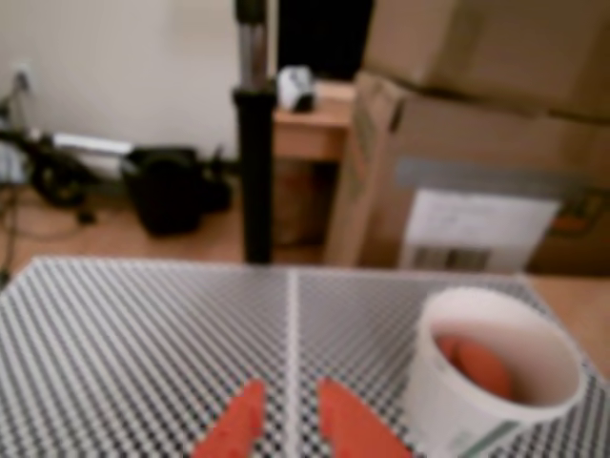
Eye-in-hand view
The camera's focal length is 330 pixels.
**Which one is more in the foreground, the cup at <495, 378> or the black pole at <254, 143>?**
the cup

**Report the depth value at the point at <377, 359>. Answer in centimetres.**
29cm

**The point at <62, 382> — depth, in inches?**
10in

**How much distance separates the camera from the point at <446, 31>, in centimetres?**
36cm

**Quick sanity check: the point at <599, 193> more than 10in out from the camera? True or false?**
true

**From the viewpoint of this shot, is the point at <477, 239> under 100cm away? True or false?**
true

